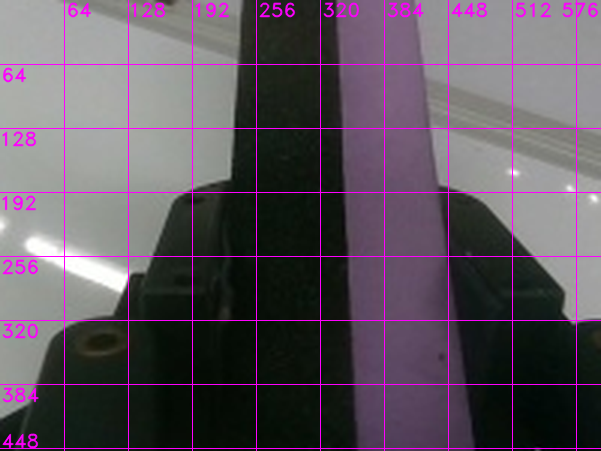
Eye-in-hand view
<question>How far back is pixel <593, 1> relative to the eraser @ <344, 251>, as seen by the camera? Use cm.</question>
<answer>19 cm</answer>
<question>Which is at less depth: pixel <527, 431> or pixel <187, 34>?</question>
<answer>pixel <527, 431></answer>
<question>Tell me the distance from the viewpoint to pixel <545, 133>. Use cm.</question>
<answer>21 cm</answer>
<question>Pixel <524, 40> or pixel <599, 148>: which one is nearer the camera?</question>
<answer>pixel <599, 148></answer>
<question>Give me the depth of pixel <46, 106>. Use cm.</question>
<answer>20 cm</answer>
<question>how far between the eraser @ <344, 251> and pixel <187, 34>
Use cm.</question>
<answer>15 cm</answer>
